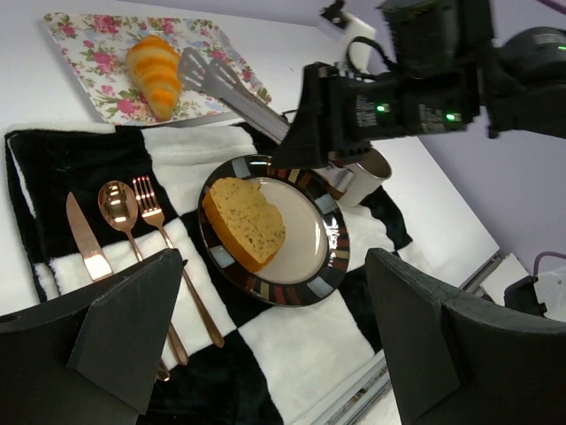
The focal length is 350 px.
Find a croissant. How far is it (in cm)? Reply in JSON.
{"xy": [152, 61], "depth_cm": 47.5}
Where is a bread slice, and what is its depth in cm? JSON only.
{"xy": [248, 226], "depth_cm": 41.7}
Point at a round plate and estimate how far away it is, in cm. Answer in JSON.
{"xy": [307, 269], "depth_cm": 46.2}
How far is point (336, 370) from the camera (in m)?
0.417
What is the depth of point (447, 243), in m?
0.675
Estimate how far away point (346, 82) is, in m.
0.326
